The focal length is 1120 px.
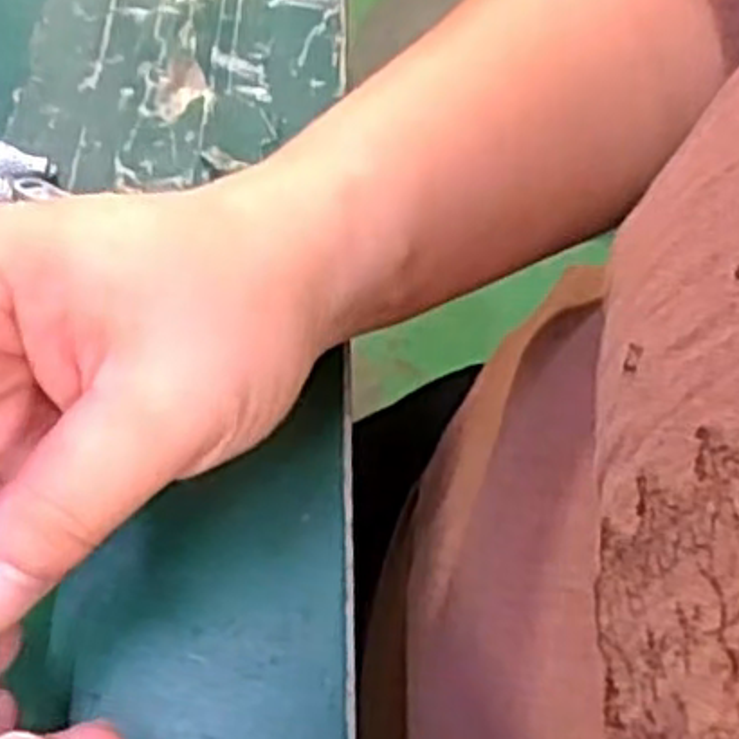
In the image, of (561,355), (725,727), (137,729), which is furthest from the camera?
(561,355)

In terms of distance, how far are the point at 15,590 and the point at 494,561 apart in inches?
4.99

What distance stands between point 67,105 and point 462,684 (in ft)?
0.633

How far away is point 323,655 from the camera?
0.260m

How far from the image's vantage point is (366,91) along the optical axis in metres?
0.271

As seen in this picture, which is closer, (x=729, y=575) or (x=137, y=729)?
(x=729, y=575)

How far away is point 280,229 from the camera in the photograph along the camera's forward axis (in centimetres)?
22.9

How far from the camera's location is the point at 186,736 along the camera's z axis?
25.4cm

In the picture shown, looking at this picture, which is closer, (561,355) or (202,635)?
(202,635)

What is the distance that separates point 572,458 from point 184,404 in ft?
0.370

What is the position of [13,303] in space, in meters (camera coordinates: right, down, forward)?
(-0.067, -0.012, 0.205)

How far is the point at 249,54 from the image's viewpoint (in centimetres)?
32.8

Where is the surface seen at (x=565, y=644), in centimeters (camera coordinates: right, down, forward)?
(4.3, 6.1, 26.4)

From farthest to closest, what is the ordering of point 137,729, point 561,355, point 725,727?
point 561,355, point 137,729, point 725,727

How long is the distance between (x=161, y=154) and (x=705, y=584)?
0.189 metres

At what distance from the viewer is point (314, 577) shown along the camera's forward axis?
0.268 metres

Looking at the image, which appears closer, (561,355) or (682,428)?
(682,428)

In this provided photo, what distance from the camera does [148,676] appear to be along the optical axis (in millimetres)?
258

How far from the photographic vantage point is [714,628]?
18.9 cm

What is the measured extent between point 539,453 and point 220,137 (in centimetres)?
12.4

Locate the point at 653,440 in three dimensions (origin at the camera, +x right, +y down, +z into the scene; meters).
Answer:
(0.051, 0.012, 0.209)

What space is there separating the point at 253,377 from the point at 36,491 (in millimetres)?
46

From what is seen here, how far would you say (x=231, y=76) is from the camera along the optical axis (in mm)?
323
